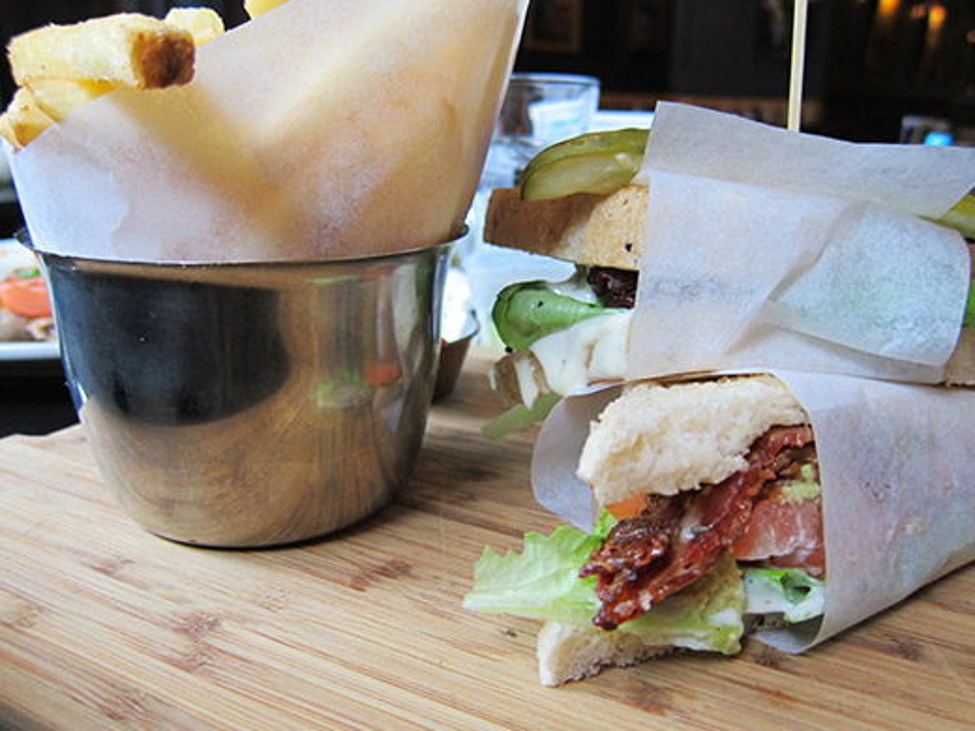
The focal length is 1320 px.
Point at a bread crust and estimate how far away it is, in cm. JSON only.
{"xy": [681, 433], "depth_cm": 29.7}
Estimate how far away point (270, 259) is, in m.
0.300
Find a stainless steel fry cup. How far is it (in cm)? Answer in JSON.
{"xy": [252, 388], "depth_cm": 30.7}
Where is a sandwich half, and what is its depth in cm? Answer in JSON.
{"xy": [675, 529], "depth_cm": 30.3}
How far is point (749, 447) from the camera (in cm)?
30.7
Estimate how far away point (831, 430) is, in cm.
30.7
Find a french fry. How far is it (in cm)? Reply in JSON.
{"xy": [105, 53], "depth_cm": 26.1}
